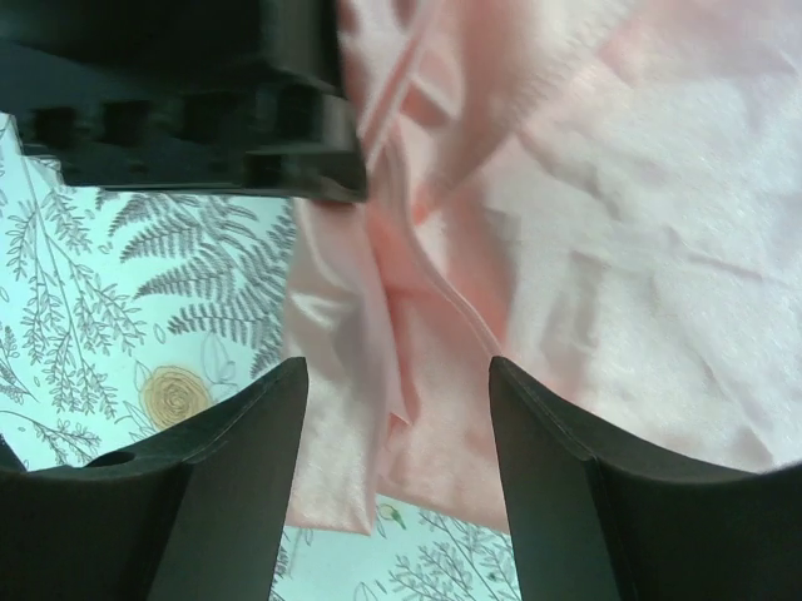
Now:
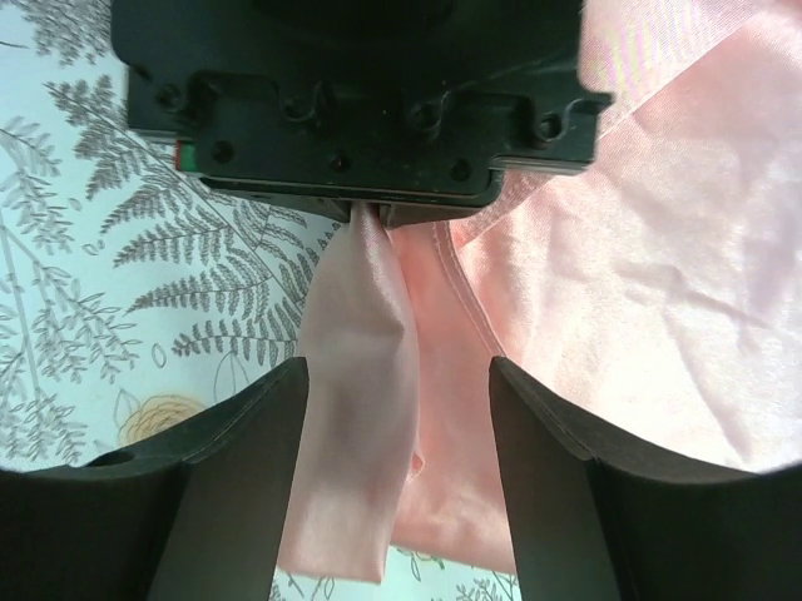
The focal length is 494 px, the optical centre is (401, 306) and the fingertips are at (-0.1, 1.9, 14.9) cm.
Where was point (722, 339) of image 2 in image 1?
[730, 305]
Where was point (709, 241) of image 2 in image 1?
[713, 195]
